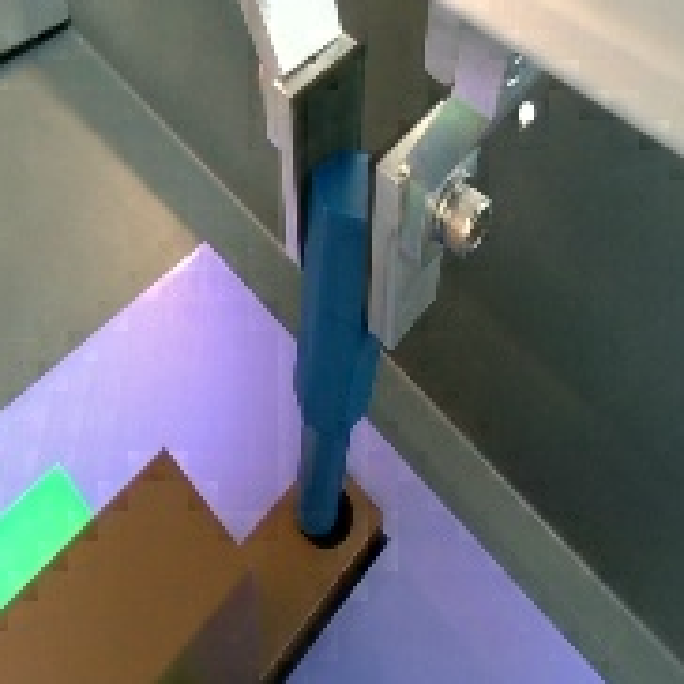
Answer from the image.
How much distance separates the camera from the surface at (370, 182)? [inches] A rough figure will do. The camera sees the surface at (370, 182) at a depth of 5 inches.
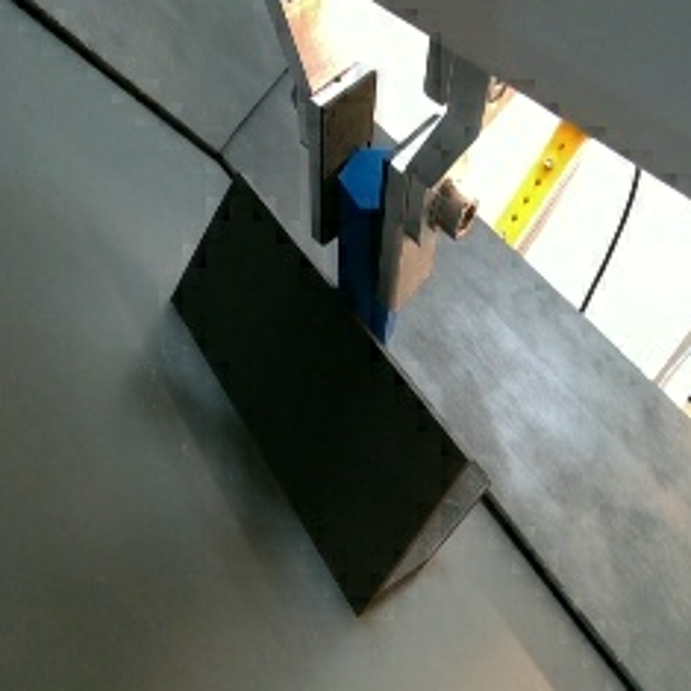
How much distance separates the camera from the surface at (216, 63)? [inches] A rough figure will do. The camera sees the surface at (216, 63) at a depth of 20 inches.
